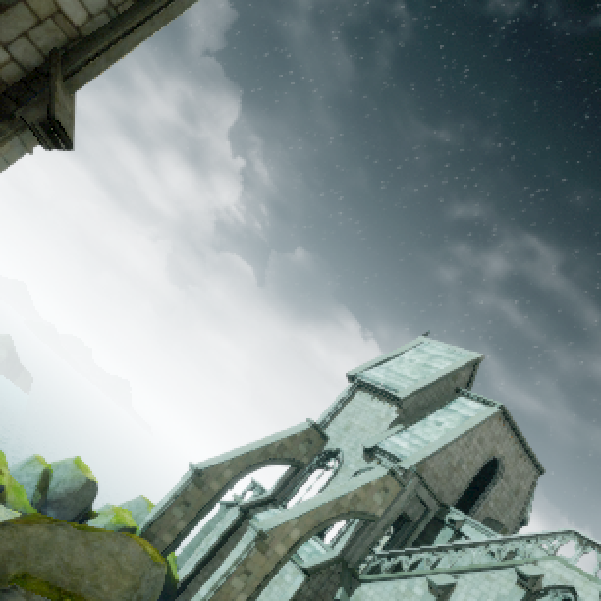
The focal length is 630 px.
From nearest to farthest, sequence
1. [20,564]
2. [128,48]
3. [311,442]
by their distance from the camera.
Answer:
[128,48] < [20,564] < [311,442]

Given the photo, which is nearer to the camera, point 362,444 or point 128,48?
point 128,48

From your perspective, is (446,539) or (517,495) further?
(517,495)

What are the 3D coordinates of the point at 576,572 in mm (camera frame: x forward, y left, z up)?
(22495, -10533, -10336)

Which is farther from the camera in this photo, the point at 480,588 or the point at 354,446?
the point at 354,446

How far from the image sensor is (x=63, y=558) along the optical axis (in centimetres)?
1870

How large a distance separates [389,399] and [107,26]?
1052 inches

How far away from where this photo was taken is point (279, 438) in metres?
34.3

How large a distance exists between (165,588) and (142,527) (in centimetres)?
355

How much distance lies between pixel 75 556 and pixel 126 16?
1461 cm

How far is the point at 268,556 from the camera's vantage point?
2659cm

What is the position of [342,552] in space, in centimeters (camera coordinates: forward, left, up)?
(2891, -214, -1179)

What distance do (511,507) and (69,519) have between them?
23.3 m

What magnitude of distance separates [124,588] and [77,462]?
12.7 meters

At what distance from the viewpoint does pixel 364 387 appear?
123ft

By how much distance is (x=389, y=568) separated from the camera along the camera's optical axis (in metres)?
30.3

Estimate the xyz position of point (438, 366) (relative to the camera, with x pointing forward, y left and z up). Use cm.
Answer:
(3656, -844, -398)

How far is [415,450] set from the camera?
3135 cm

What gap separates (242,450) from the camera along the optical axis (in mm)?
33569

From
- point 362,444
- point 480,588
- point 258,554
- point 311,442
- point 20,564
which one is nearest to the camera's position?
point 20,564

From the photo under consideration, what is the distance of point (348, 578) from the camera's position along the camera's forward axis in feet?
93.4

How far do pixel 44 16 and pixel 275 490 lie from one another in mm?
27923

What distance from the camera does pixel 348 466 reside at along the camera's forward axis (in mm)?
33321
